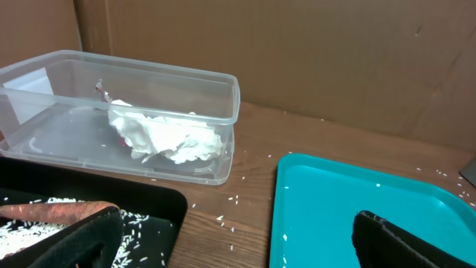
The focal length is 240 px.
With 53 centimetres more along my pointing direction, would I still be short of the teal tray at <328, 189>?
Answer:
No
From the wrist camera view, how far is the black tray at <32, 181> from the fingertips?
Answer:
29.9 centimetres
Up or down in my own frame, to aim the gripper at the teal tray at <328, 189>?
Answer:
Down
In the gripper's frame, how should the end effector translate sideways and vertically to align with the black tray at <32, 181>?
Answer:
Left by 23.8 centimetres, down by 9.7 centimetres
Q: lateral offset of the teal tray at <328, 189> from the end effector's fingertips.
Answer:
Right by 13.8 centimetres
